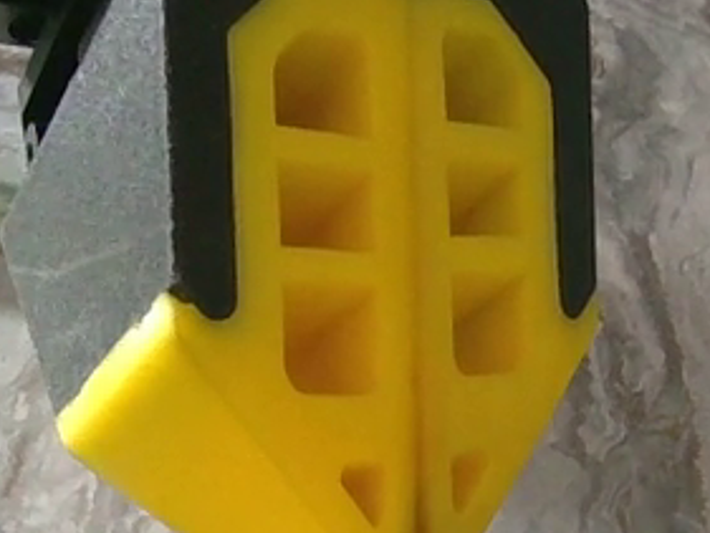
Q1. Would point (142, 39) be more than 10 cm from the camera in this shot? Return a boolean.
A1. false

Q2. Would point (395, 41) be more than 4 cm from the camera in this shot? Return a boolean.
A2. true

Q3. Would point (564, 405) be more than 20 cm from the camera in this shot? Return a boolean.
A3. true

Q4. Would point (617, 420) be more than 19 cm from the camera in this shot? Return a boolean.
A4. true

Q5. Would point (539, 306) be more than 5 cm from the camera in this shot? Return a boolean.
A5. true

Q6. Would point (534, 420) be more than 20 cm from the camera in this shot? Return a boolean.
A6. false

